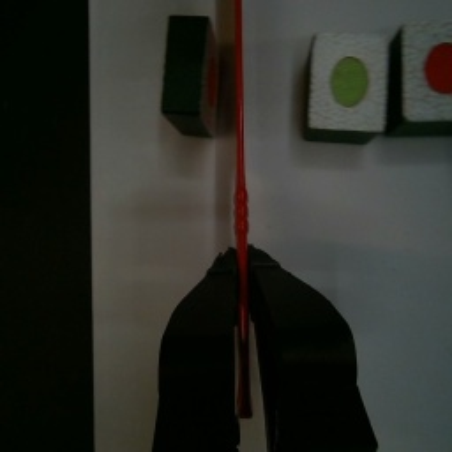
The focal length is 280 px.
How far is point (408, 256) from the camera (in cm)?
15.1
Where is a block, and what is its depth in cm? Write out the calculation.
Position in the image: (346, 94)
Endpoints: (309, 86), (385, 89)
Span in pixels = √((385 − 309)² + (89 − 86)²) = 76 px
Real span ≈ 3.4 cm
Distance = focal length × real span / span in pixels = 280 × 3.4 / 76 = 12.5 cm
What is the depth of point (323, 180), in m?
0.157
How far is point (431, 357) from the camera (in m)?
0.149
